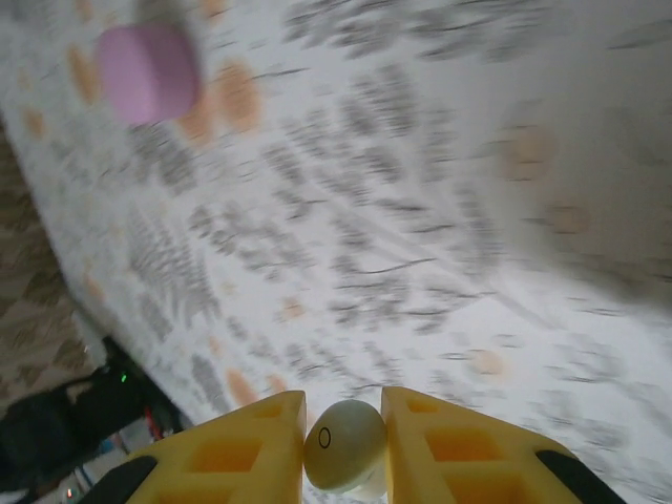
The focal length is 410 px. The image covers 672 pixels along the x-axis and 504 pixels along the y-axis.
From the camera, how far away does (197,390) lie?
1.174ft

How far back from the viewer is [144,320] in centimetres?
39.8

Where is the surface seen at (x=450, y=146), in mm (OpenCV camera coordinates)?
(31, -29, 112)

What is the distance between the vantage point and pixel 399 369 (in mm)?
160

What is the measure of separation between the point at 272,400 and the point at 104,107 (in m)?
0.273

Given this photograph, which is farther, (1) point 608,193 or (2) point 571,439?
(2) point 571,439

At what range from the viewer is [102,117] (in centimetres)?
28.4

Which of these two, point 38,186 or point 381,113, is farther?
point 38,186

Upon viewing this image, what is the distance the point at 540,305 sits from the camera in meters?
0.110

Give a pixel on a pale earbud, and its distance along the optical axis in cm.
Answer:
(343,450), 7.9 cm

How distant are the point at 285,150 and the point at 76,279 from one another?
0.554 metres

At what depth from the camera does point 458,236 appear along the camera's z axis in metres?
0.121

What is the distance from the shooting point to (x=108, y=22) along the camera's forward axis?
0.226 metres

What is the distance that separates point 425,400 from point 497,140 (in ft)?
0.215

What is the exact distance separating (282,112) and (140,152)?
150 mm

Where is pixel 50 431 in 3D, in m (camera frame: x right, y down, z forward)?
(-0.299, 0.186, 0.421)

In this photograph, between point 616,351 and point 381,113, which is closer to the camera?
point 616,351

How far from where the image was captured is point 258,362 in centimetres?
24.9
